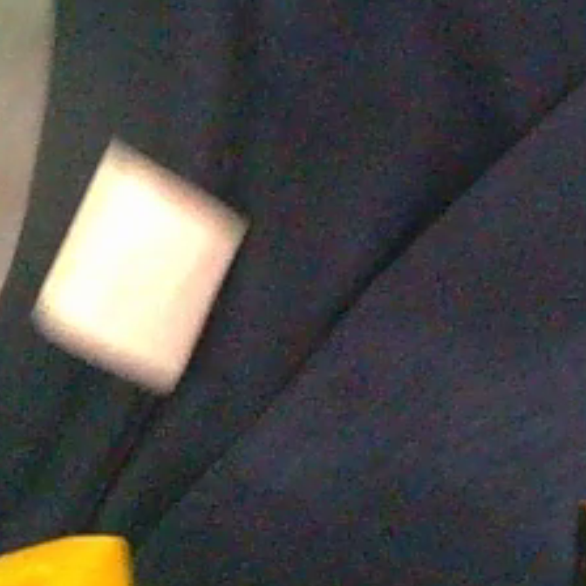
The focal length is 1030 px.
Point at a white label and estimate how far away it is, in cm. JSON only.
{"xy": [142, 262], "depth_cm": 15.3}
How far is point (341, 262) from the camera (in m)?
0.158
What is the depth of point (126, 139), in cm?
16.1
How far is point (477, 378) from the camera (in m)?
0.156
